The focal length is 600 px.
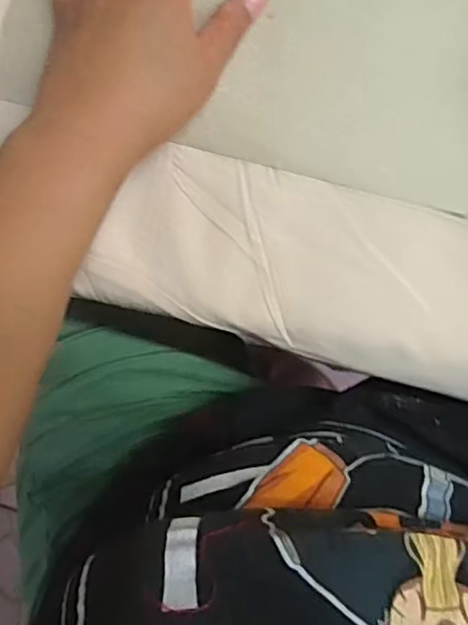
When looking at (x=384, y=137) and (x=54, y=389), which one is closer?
(x=384, y=137)

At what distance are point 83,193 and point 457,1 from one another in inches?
8.00

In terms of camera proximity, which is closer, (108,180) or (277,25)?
(108,180)

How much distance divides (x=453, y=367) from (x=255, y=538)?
14.2cm

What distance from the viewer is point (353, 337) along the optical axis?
304mm

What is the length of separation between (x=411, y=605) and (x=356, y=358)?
0.12 metres

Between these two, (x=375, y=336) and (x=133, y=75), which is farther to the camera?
(x=375, y=336)

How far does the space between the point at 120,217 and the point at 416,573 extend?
0.634 ft

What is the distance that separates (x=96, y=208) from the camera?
25.2 cm

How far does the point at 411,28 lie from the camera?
280 mm

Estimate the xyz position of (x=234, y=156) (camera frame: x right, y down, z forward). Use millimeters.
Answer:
(0, -80, 293)

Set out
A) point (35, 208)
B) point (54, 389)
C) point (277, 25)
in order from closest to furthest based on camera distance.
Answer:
point (35, 208) → point (277, 25) → point (54, 389)

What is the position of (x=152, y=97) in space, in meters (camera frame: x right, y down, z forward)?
(-0.035, -0.092, 0.243)

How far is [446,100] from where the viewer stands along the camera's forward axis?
0.28 m

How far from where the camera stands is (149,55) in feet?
0.79

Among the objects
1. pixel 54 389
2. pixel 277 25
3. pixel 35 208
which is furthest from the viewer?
pixel 54 389

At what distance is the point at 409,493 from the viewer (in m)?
0.30

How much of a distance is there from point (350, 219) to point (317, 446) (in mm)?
116

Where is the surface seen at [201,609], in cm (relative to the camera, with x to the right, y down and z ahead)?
(-1.1, 9.0, 20.1)

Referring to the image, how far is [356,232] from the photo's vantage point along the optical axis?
29.2cm

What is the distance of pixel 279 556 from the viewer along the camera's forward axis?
21.9 cm

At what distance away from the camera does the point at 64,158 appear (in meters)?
0.23

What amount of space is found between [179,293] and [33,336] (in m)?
0.07
